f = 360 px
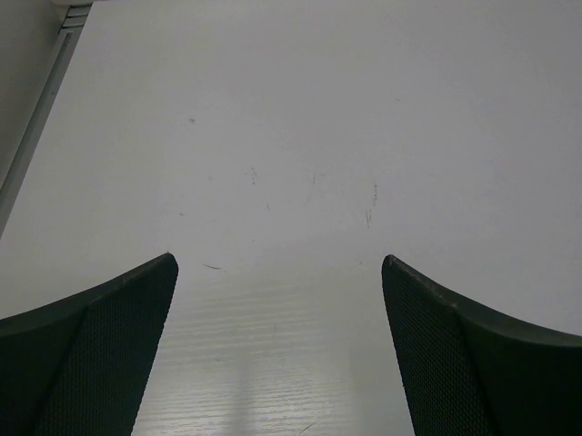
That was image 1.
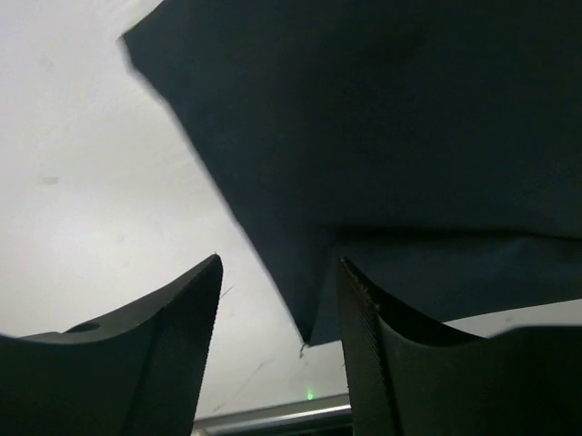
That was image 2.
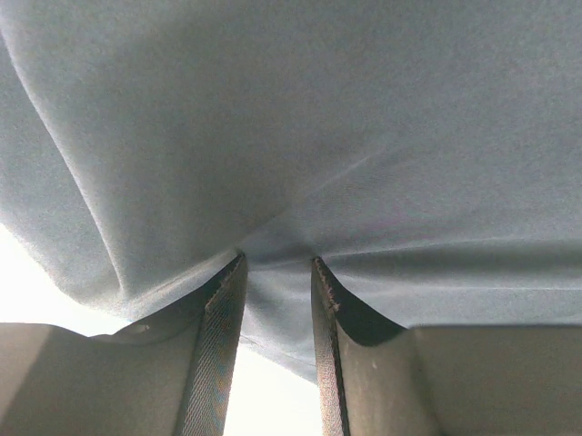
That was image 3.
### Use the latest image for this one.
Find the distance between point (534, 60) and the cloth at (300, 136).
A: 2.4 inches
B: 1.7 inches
A

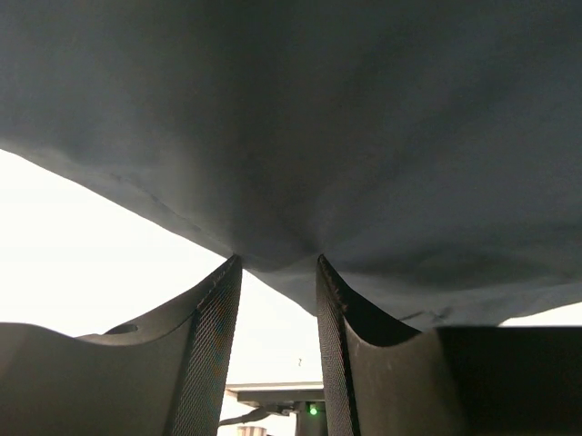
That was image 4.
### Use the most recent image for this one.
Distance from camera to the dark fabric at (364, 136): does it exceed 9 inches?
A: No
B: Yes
A

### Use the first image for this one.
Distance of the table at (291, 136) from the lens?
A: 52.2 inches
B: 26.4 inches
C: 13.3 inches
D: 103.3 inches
C

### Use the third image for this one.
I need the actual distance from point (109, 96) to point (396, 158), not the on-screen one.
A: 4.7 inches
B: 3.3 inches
B

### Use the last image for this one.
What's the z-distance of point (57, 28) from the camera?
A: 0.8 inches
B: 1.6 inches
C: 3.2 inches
C

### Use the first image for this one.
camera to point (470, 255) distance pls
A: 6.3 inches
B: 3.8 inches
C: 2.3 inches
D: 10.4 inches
D

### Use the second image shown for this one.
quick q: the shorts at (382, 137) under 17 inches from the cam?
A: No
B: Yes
B

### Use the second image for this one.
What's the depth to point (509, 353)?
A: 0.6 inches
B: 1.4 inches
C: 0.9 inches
B

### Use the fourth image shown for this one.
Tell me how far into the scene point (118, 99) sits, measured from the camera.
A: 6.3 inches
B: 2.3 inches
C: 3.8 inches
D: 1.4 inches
C

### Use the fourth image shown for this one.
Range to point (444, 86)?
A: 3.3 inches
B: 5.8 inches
A

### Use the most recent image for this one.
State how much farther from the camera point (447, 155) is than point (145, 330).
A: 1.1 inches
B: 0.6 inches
A

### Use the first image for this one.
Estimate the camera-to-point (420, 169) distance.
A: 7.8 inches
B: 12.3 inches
B

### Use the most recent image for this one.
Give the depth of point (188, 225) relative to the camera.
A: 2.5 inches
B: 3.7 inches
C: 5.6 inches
C

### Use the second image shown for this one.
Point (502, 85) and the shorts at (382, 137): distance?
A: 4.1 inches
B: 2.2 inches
B

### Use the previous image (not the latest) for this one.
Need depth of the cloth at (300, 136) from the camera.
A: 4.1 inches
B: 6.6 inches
A

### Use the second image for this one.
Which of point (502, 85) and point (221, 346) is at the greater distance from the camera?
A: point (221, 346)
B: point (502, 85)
A

